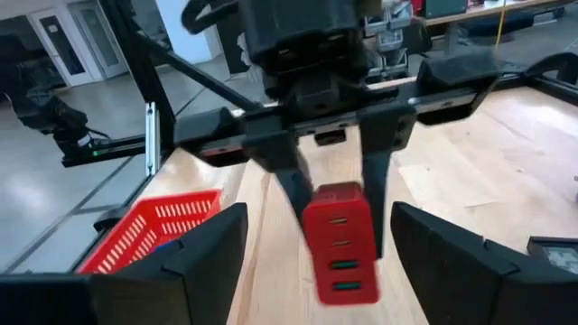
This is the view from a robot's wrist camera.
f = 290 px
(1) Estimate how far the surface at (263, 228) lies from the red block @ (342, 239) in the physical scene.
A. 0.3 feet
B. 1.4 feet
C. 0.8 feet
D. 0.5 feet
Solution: C. 0.8 feet
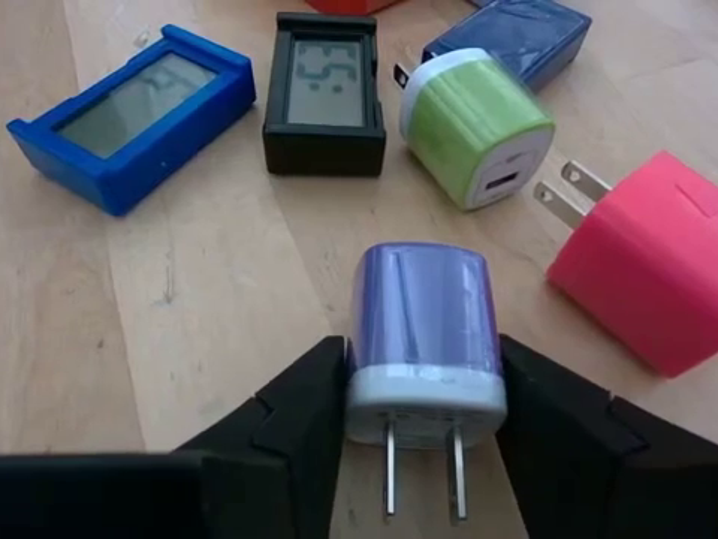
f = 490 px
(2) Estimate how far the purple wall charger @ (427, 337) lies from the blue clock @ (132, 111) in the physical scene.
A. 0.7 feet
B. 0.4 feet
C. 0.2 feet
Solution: B. 0.4 feet
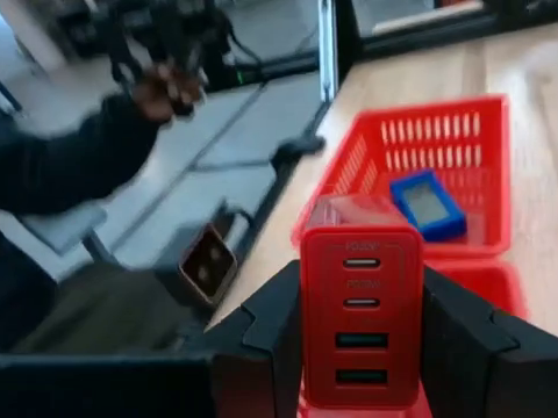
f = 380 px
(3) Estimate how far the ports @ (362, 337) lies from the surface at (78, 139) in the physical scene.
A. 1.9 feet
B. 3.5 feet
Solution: A. 1.9 feet
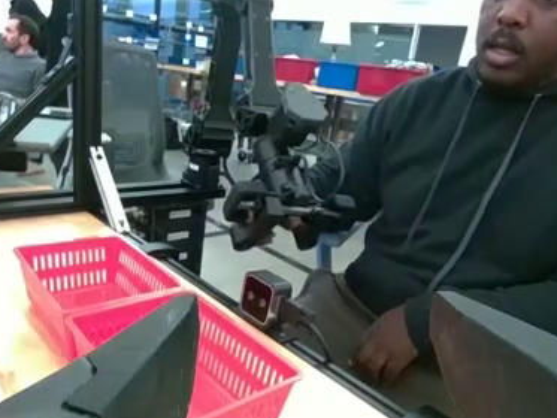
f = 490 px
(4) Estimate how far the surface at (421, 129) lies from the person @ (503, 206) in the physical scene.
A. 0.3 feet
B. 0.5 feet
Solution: B. 0.5 feet
